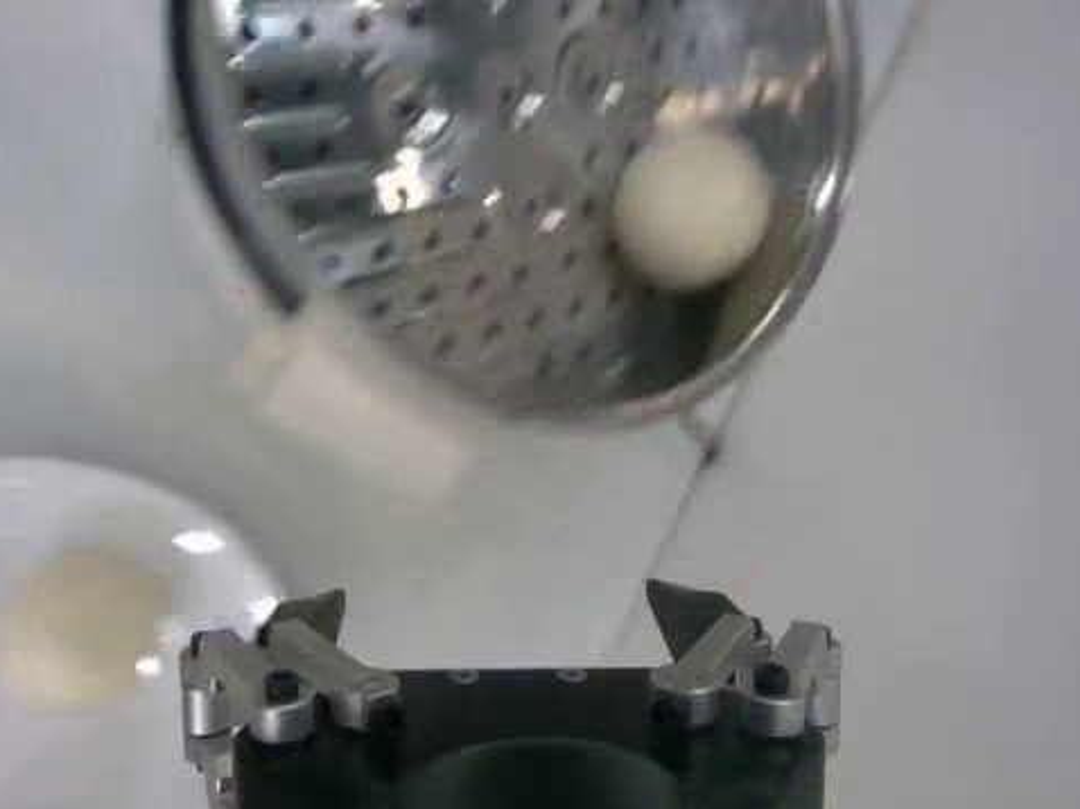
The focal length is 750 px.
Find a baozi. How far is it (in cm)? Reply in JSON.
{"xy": [692, 209], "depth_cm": 35.6}
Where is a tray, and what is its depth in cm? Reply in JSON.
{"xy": [484, 206], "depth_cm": 33.8}
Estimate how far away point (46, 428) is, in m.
0.397
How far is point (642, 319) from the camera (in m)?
0.373
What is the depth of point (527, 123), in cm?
34.6
